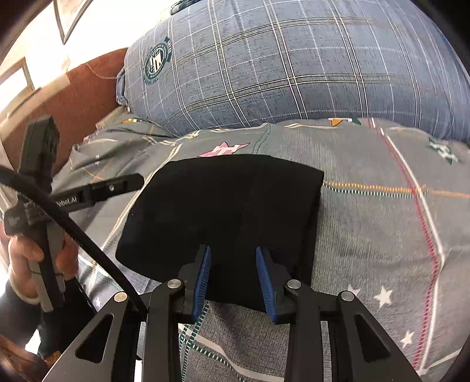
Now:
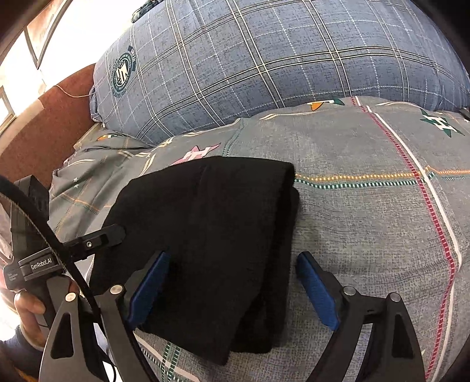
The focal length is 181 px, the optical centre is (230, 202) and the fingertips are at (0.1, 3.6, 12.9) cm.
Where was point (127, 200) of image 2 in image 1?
[161, 183]
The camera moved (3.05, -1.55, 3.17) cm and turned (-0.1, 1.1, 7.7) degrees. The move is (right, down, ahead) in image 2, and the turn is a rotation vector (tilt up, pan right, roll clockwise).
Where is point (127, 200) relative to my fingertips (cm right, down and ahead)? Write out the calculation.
Same point in image 1: (161, 183)
Lens distortion: too large to triangulate
Depth by eye ≈ 17.1 cm
Right of the camera ≈ -11.1 cm
Down from the camera ≈ -0.2 cm
Offset = (right, down, depth) - fingertips = (-11.1, -0.2, 17.1) - (0.1, 3.6, 12.9) = (-11.2, -3.8, 4.2) cm
Between the fingers? no
